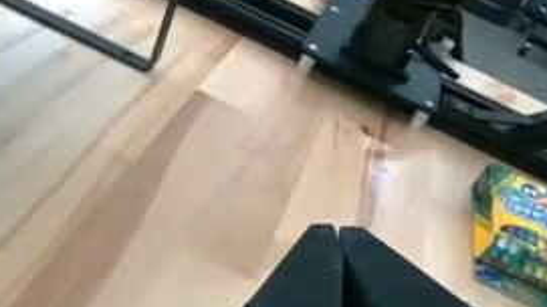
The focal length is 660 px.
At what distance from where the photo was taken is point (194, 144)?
41.8 cm

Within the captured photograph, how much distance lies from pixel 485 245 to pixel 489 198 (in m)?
0.05

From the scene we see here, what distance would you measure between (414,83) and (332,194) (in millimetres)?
177

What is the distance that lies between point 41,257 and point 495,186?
0.32 metres

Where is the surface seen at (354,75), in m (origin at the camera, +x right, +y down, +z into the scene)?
(0.067, -0.064, 0.541)

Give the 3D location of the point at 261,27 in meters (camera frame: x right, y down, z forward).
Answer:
(-0.010, -0.109, 0.564)

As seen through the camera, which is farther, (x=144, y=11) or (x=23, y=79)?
(x=144, y=11)

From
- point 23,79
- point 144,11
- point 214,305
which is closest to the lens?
point 214,305

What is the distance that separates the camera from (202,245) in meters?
0.35

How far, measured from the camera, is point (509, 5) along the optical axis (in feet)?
12.04

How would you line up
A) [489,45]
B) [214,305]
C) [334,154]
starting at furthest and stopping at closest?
[489,45] > [334,154] > [214,305]

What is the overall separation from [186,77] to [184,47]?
0.148 feet

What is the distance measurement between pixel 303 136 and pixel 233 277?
0.16m

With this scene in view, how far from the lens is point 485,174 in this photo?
493 mm

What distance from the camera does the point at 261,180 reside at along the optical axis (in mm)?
413

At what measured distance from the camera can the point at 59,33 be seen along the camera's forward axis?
461mm

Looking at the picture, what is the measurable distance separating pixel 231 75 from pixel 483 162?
0.731 ft

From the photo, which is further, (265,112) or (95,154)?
(265,112)

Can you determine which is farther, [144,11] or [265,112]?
[144,11]

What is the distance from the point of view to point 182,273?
1.075 feet

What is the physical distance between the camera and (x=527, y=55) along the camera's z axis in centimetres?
354.1

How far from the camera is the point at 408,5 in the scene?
51.7cm

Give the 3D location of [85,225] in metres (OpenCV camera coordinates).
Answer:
(-0.094, 0.036, 0.329)
